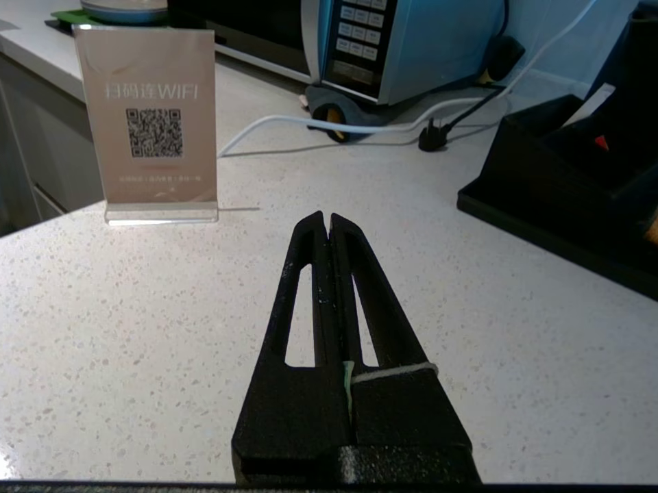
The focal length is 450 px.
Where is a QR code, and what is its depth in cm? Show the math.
Position in the image: (152, 124)
Endpoints: (129, 132), (181, 132)
Span in pixels = 181 - 129 = 52 px
Physical span ≈ 4.3 cm
Depth = focal length * physical span / span in pixels = 450 * 4.3 / 52 = 37.2 cm
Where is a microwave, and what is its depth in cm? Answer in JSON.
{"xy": [384, 50], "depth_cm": 55.5}
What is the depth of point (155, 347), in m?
0.296
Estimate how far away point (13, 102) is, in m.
1.006
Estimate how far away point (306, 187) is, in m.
0.470
